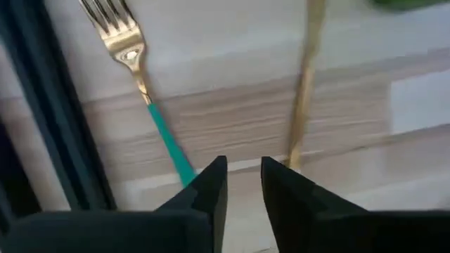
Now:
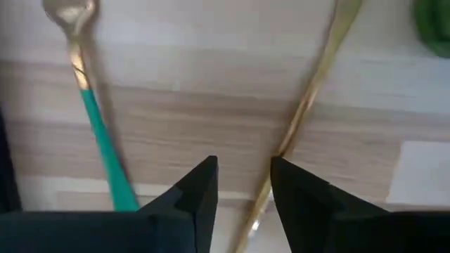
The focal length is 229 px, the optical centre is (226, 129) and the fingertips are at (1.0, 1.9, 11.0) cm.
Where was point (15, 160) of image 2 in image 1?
[107, 173]
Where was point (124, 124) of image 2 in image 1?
[181, 125]
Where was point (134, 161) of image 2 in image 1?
[192, 152]
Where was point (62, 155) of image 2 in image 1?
[140, 161]
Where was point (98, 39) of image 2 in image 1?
[150, 69]
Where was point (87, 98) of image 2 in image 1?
[153, 112]
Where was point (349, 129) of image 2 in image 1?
[346, 84]
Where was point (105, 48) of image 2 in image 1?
[158, 73]
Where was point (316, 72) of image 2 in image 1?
[307, 51]
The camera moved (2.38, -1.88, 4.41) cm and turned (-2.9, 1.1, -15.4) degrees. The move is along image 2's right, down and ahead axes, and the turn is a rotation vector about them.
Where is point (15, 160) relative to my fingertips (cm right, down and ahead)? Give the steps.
Same point in image 1: (107, 173)
Lens distortion: small
Corrected for the turn = (107, 173) rotated by (2.9, -1.1, 15.4) degrees = (96, 128)
Parallax in x = 96 - 15 = 81 px
Pixels from centre = 96 - 226 = -130 px
Depth = (focal length * move right - pixels from centre * move ahead) / parallax = (229 * 2.38 - (-130) * 4.41) / 81 = (545.02 - (-573.3)) / 81 = 1118.32 / 81 = 13.8 cm
Right of the camera: about -12.9 cm
Down from the camera: about 1.9 cm
Offset = (right, down, depth) - fingertips = (-12.9, 1.9, 13.8) - (1.0, 1.9, 11.0) = (-13.9, 0.0, 2.8) cm
Would the fingertips close on that exact spot? no
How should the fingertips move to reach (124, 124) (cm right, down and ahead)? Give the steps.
Same point in image 1: (181, 125)
Lens distortion: small
Corrected for the turn = (181, 125) rotated by (2.9, -1.1, 15.4) degrees = (181, 101)
Parallax in x = 181 - 124 = 57 px
Pixels from centre = 181 - 226 = -45 px
Depth = (focal length * move right - pixels from centre * move ahead) / parallax = (229 * 2.38 - (-45) * 4.41) / 57 = (545.02 - (-198.45)) / 57 = 743.47 / 57 = 13.0 cm
Right of the camera = (x - centre x) * depth / focal length = (124 - 226) * 13.0 / 229 = -5.8 cm
Down from the camera = (y - centre y) * depth / focal length = (124 - 129) * 13.0 / 229 = -0.3 cm
Offset = (right, down, depth) - fingertips = (-5.8, -0.3, 13.0) - (1.0, 1.9, 11.0) = (-6.8, -2.2, 2.0) cm
Would the fingertips close on that exact spot? no
